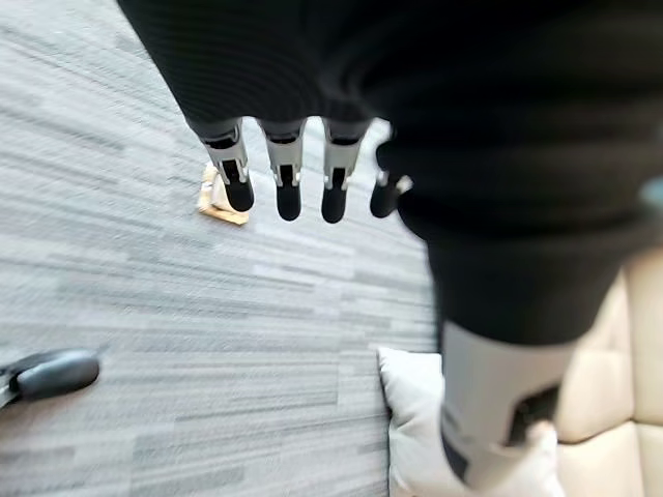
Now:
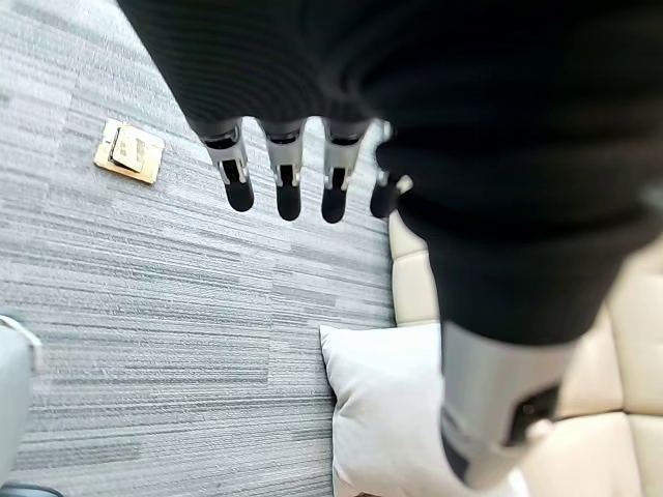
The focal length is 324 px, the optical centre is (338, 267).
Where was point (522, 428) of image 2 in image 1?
on the gripper
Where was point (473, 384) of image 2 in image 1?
on the gripper
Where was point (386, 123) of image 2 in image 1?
on the gripper
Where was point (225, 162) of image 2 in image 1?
on the gripper
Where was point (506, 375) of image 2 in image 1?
on the gripper
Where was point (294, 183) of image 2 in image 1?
on the gripper
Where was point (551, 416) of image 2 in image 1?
on the gripper
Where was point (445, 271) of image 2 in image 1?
on the gripper
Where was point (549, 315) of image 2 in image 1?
on the gripper
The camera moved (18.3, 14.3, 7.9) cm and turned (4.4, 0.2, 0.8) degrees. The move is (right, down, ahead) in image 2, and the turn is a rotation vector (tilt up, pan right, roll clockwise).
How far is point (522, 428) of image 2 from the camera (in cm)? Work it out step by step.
Match in image 1: it moves with the camera, so can't triangulate
Depth by eye ≈ 6.7 cm
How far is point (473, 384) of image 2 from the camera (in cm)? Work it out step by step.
Match in image 1: it moves with the camera, so can't triangulate
Depth by eye ≈ 6.5 cm
